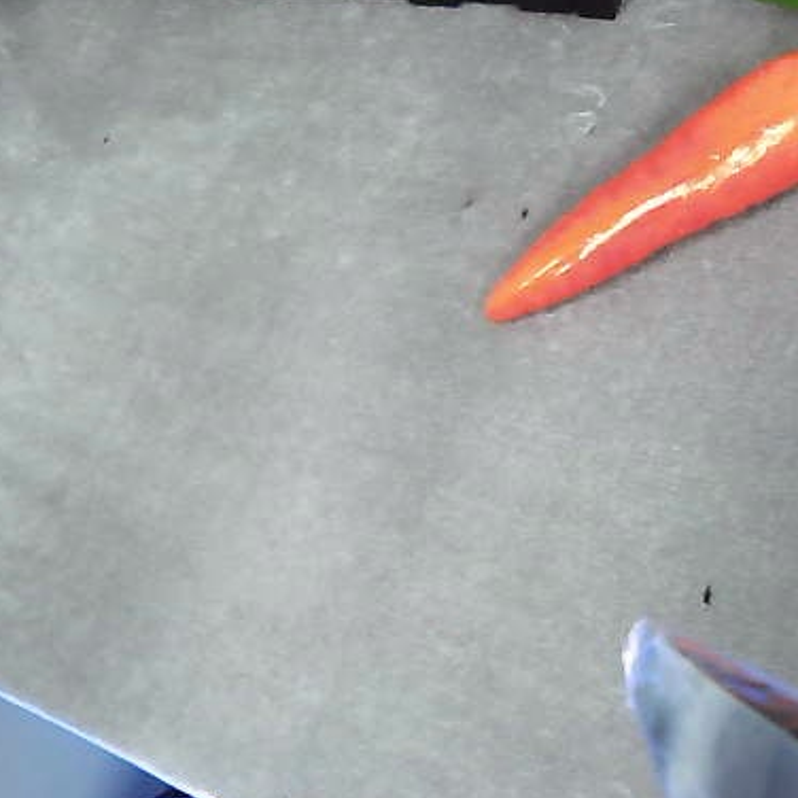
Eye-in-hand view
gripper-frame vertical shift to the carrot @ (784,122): 63 mm up
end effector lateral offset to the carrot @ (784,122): 161 mm to the right
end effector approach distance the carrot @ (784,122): 229 mm
